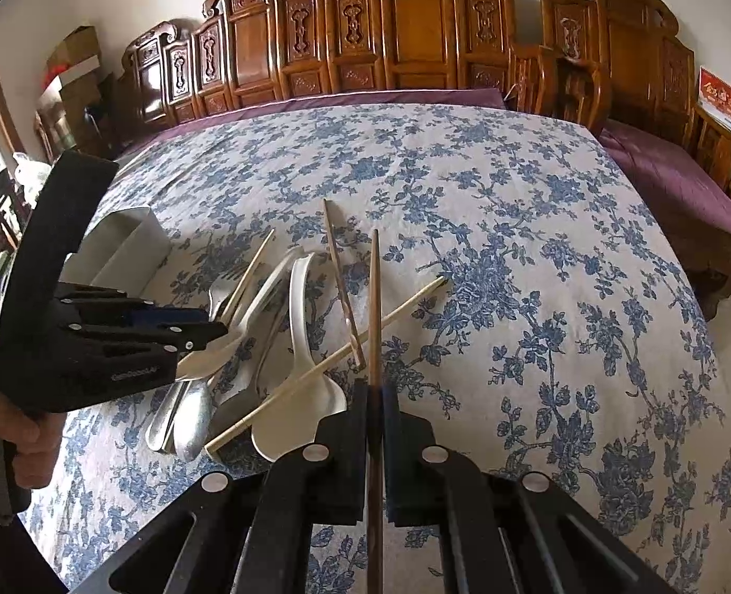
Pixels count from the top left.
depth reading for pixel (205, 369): 7.0in.
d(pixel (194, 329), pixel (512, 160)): 15.2in.
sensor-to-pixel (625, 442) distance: 5.2in.
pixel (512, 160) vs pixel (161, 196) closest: Pixel (512, 160).
